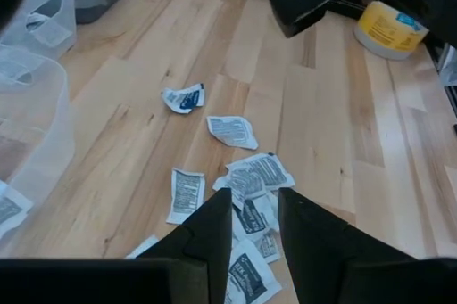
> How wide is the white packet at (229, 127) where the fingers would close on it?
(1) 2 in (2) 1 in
(1)
